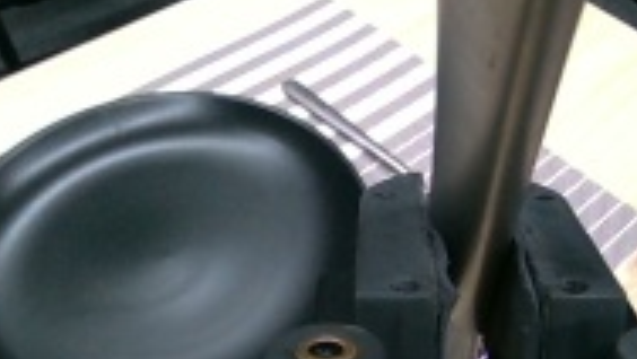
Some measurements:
Find the depth of the black plate at [137, 255]. -> 0.380m.
Between the black plate at [137, 255] and pixel [154, 22], how far is it? -> 0.205m.
Please tell me the depth of pixel [154, 22] as seen from the camera. -> 0.522m.
